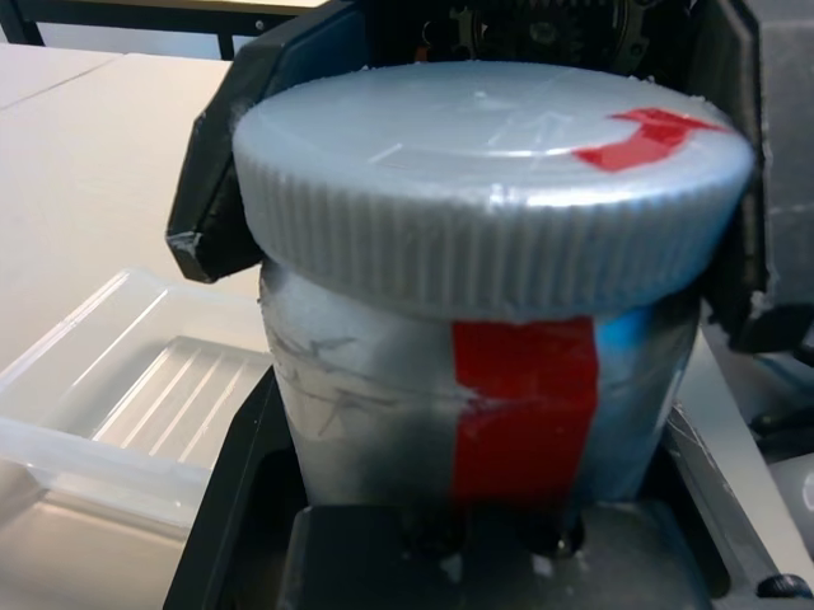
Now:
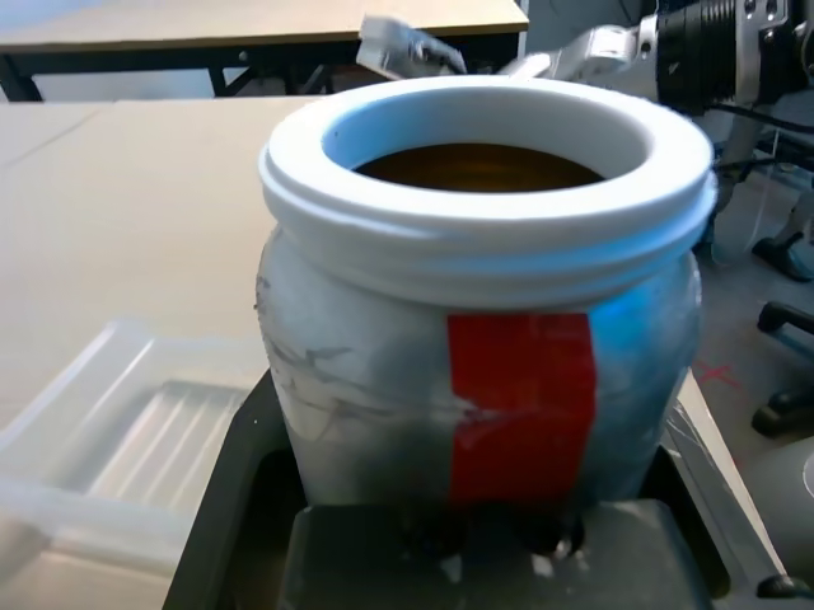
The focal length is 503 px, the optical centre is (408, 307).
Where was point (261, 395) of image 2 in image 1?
on the gripper
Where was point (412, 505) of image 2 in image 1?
on the gripper
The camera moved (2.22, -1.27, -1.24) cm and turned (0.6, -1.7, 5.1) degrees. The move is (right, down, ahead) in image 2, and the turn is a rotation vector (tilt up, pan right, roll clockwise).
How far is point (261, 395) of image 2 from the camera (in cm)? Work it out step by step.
Match in image 1: it moves with the camera, so can't triangulate
Estimated depth ~ 9.1 cm
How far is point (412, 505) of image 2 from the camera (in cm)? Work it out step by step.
Match in image 1: it moves with the camera, so can't triangulate
Estimated depth ~ 6.5 cm
